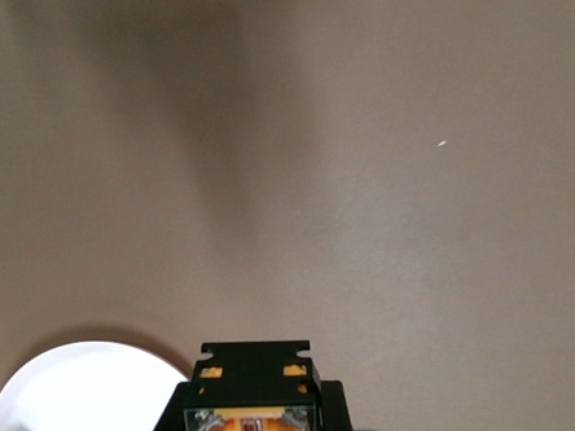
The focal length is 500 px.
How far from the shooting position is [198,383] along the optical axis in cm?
13.7

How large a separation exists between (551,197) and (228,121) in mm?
243

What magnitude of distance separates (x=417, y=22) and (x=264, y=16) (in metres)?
0.108

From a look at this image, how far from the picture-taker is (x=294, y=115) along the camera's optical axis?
1.195 feet

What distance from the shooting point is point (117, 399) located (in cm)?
39.5

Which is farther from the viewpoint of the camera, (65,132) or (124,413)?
(124,413)

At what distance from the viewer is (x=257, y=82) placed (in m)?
0.362

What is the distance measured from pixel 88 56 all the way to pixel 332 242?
0.223 metres

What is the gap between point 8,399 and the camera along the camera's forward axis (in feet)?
1.269

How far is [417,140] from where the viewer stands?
36.3cm

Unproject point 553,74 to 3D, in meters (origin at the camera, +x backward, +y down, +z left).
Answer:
(-0.354, -0.100, -0.189)

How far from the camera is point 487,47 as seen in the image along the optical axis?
35.3 cm

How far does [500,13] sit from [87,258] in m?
0.351

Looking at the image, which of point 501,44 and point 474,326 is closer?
point 501,44

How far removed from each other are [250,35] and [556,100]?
223 mm

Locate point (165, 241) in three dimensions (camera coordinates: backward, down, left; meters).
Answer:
(-0.380, 0.020, 0.092)

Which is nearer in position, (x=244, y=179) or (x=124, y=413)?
(x=244, y=179)

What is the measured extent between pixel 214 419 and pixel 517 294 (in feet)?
1.032

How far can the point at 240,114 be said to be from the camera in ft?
1.198

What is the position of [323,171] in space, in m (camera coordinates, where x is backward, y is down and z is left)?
(-0.369, -0.032, -0.026)

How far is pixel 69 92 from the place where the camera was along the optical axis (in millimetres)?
368
